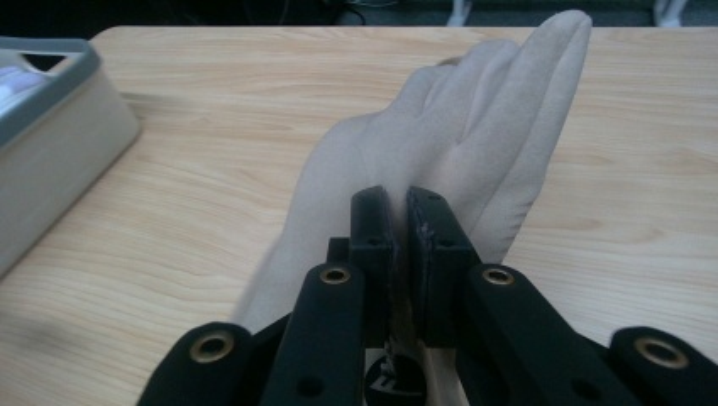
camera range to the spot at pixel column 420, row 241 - 8.2 cm
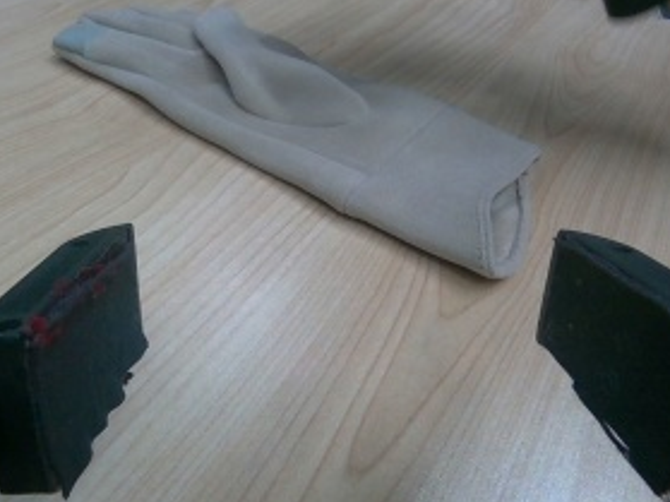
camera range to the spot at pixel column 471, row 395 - 14.9 cm
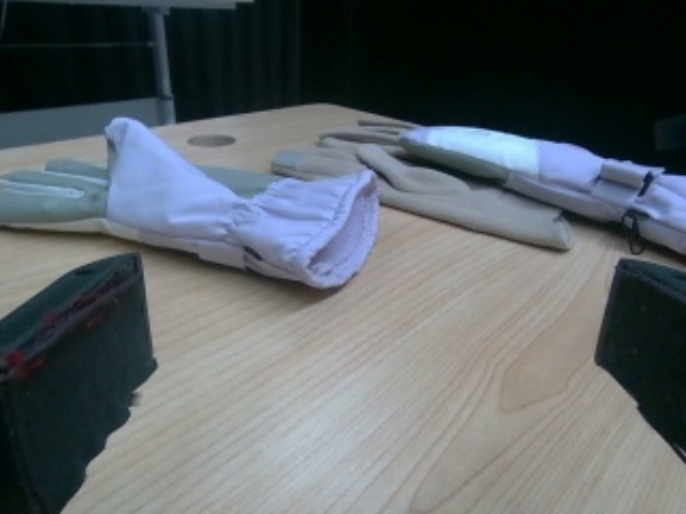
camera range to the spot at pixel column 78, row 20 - 120.7 cm
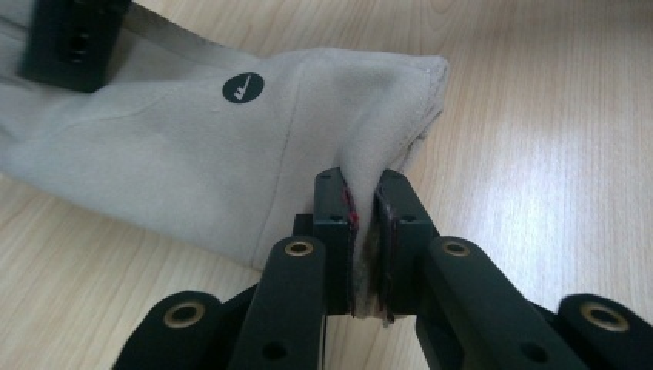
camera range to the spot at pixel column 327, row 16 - 23.4 cm
